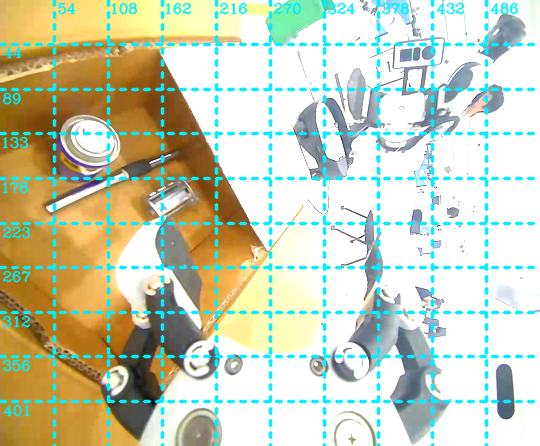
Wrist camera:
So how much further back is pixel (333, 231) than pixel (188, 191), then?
2.21 m more distance.
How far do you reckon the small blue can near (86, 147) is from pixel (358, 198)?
It comes to 3.41 m.
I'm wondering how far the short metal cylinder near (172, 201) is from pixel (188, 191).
Best guess: 0.03 m.
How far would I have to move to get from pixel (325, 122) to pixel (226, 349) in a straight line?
Somewhere around 1.88 m.
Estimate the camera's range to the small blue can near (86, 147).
The depth is 0.18 m.
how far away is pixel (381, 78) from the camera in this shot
Its depth is about 2.49 m.
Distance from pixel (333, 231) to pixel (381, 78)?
Just about 2.08 m.
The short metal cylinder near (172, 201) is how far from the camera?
Around 0.28 m.
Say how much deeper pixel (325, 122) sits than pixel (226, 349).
Looks like 1.61 m.
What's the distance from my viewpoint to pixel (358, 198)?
Its depth is about 3.23 m.
